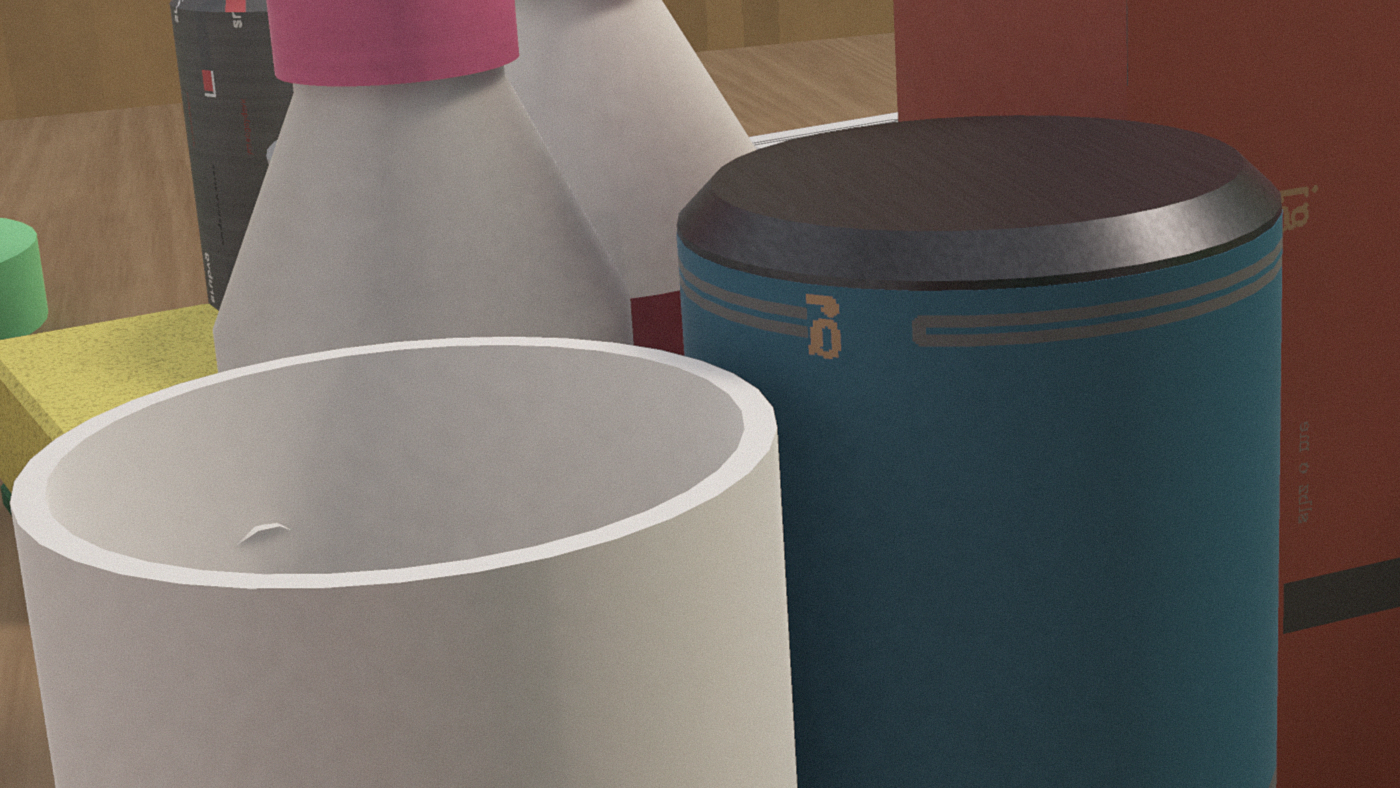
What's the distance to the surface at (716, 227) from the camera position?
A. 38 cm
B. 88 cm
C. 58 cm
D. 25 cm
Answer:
D.
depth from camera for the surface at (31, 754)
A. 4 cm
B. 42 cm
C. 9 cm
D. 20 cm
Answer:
B.
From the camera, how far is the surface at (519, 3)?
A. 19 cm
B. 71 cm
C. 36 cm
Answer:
C.
